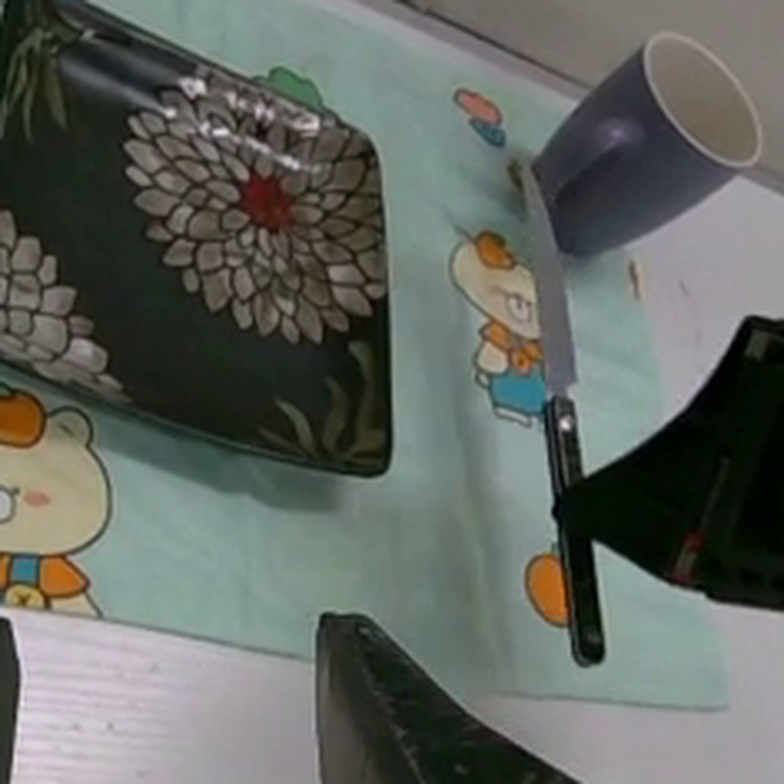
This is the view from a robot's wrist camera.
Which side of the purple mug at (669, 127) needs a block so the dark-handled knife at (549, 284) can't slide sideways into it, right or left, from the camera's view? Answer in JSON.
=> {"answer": "left"}
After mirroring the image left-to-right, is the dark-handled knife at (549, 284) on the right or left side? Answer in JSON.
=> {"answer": "left"}
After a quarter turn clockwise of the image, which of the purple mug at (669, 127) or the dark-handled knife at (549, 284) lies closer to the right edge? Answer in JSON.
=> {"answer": "the purple mug"}
